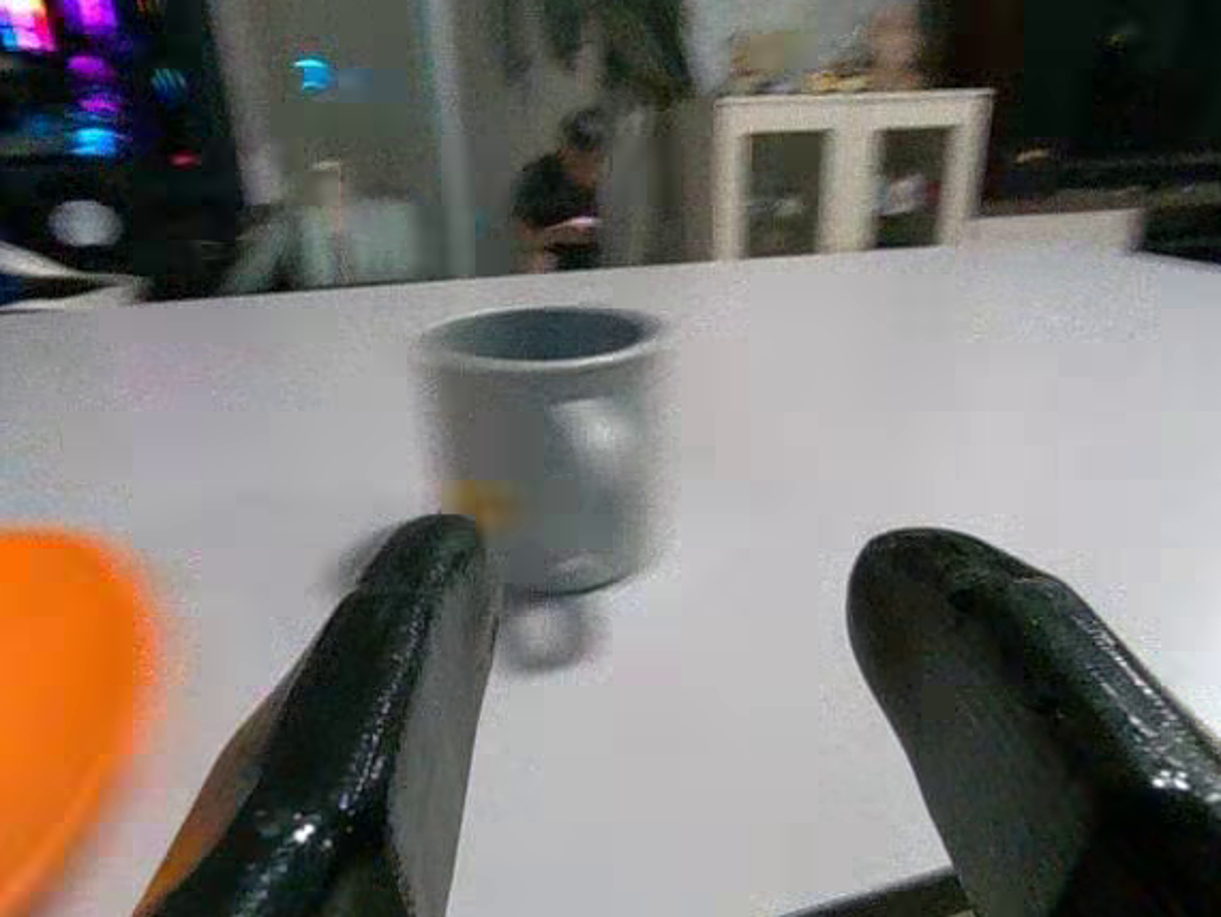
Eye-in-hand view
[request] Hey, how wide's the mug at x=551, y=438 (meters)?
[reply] The mug at x=551, y=438: about 0.074 m.
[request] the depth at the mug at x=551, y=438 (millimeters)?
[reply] It's 267 mm away.
